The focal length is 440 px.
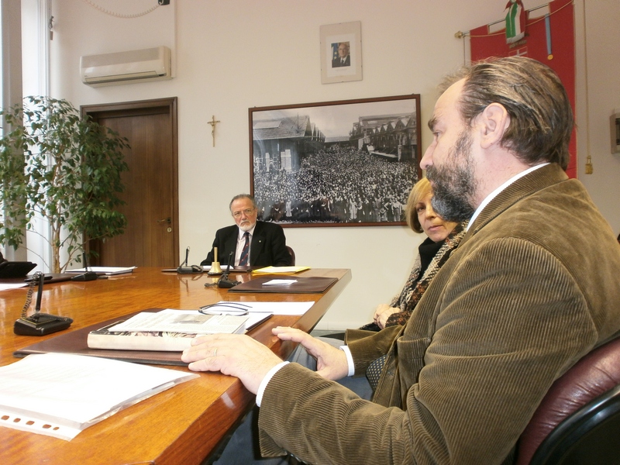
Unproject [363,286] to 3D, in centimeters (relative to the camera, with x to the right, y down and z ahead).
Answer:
(49, 49, 403)

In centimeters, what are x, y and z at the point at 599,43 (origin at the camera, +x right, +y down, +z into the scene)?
(232, -152, 351)

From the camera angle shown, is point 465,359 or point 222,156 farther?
point 222,156

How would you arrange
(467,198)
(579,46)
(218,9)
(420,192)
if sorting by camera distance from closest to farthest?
(467,198) < (420,192) < (579,46) < (218,9)

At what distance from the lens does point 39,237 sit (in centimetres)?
456

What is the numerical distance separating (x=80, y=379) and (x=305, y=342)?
1.74ft

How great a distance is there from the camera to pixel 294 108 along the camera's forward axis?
13.5ft

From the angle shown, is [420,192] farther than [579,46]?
No

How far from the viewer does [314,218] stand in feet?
13.5

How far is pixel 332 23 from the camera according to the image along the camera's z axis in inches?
159

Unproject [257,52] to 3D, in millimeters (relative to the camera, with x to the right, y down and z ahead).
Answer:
(-502, -1729, 4207)

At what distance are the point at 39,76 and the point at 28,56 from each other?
0.21 m

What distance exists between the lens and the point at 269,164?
419 centimetres

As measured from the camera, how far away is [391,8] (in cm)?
393

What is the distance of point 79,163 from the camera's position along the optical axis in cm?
419

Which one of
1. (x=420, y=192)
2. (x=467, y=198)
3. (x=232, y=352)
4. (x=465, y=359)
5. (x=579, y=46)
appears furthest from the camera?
(x=579, y=46)

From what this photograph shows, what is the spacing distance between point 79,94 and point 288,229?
2672mm

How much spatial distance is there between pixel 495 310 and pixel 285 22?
4.18 meters

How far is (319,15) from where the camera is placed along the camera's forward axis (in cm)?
407

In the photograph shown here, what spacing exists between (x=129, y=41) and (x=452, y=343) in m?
4.85

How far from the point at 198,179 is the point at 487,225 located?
3.96m

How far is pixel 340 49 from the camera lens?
13.2 feet

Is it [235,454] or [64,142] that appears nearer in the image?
[235,454]
